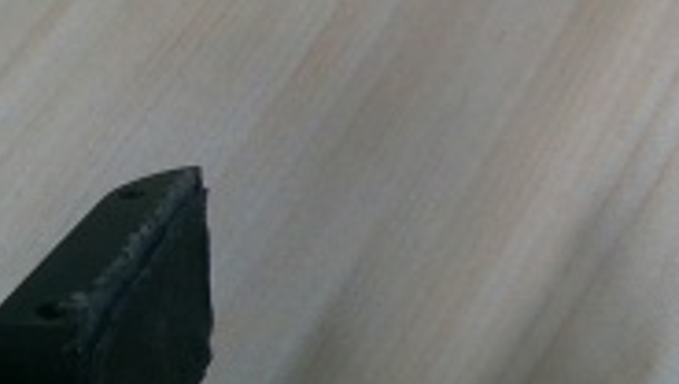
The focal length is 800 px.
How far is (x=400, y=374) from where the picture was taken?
13.0 cm

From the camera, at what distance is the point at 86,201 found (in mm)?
143

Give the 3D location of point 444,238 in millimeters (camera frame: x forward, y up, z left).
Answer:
(136, -8, -18)

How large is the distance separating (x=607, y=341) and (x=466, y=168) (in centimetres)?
3.7

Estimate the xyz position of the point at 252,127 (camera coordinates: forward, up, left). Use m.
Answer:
(0.145, 0.012, 0.015)

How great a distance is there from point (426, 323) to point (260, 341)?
0.027 metres

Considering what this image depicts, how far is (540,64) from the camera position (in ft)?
0.475

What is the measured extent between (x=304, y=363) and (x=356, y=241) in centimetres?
2.2

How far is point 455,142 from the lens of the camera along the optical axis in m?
0.141

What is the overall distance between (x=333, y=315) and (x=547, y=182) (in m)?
0.043

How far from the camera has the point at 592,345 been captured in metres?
0.129

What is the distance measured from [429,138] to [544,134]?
0.020 metres

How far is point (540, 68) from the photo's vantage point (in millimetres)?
145

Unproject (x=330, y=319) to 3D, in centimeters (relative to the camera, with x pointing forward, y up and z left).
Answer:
(13.3, -2.1, 0.1)

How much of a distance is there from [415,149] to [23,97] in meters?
0.072

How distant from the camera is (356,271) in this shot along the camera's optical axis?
136 millimetres

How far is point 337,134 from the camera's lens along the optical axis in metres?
0.143

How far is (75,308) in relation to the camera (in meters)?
0.070
